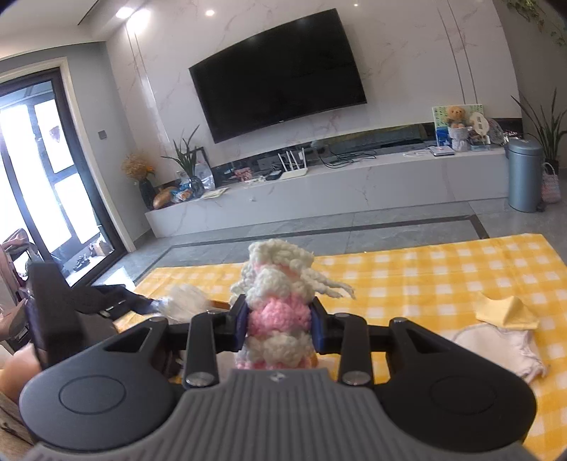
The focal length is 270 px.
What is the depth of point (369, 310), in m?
0.41
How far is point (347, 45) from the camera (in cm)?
127.0
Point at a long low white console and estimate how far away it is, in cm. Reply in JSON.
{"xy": [390, 179], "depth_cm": 149.8}
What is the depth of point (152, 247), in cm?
240.8
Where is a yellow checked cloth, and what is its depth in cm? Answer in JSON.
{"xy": [430, 285], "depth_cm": 40.7}
